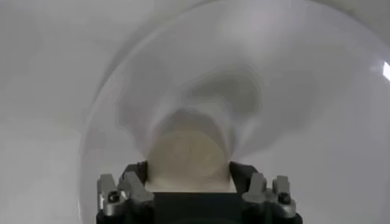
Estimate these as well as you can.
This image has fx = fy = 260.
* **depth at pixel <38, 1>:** 22.2 centimetres.
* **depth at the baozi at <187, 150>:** 22.4 centimetres.
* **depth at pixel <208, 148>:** 22.7 centimetres.
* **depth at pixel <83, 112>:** 23.3 centimetres.
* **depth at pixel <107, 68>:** 23.2 centimetres.
